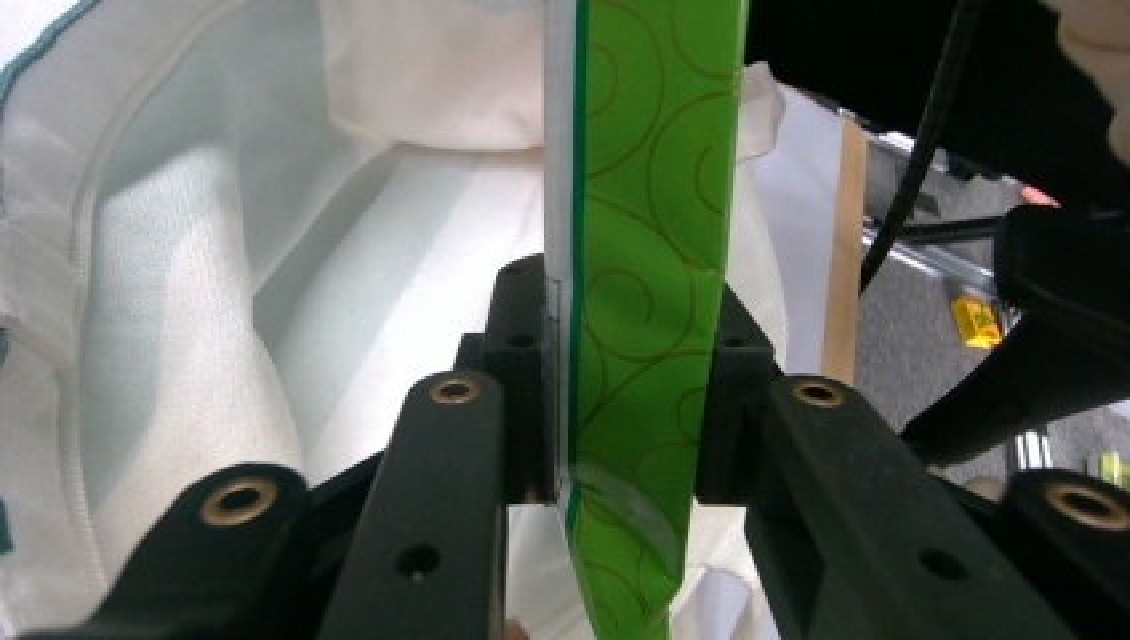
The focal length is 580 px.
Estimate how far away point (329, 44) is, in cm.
22.1
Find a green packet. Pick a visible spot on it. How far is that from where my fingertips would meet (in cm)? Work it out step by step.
Where the fingertips would meet: at (590, 295), depth: about 10.8 cm
Green packet: at (640, 57), depth: about 6.9 cm
Ahead = object depth - fingertip depth = 6.9 - 10.8 = -3.9 cm
Right of the fingertips: about 0.4 cm
Down from the fingertips: about -2.7 cm
Straight-line distance = sqrt(ahead^2 + right^2 + down^2) = sqrt((-3.9)^2 + 0.4^2 + (-2.7)^2) = 4.8 cm
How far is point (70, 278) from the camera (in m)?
0.130
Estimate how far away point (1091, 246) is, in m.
0.357
